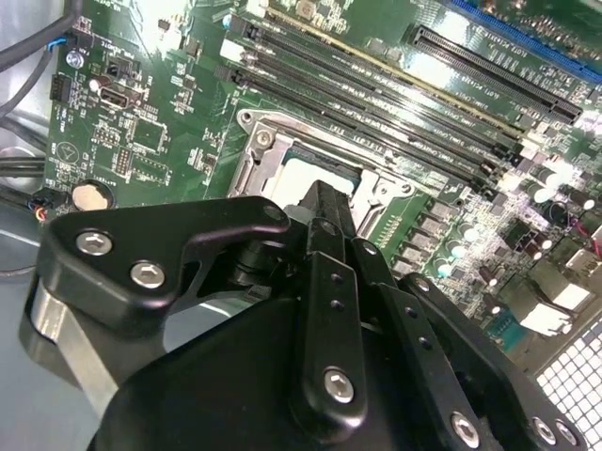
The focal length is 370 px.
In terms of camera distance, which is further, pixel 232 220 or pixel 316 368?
pixel 232 220

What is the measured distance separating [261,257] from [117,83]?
13.7 centimetres

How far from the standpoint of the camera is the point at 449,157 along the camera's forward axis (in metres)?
0.198

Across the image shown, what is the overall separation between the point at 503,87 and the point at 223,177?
0.150m

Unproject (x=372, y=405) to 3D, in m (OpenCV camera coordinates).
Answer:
(0.014, 0.035, 0.070)

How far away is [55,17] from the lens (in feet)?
0.615

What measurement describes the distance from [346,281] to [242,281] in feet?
0.104

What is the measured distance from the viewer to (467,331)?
4.07 inches

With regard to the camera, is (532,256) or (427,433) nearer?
(427,433)

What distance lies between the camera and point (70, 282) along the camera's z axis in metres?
0.065

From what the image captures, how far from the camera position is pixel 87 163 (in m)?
0.209

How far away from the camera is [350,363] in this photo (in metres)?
0.068

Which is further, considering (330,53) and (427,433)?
(330,53)

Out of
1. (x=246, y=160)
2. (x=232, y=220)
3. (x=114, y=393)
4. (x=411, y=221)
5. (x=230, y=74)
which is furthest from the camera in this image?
(x=411, y=221)

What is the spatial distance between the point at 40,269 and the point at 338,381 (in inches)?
2.28

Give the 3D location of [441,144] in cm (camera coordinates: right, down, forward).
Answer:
(7.5, -4.2, 19.5)

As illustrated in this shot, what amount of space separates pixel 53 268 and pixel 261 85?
144 mm

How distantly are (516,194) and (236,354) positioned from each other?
0.198 metres

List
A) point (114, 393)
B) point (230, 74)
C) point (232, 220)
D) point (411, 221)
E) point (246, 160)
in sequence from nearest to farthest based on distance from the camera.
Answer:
point (114, 393)
point (232, 220)
point (230, 74)
point (246, 160)
point (411, 221)

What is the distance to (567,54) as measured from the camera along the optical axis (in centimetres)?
16.4

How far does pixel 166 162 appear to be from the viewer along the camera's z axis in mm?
208

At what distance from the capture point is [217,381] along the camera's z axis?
0.202ft

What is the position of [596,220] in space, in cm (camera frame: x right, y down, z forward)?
(16.3, -0.2, 20.2)
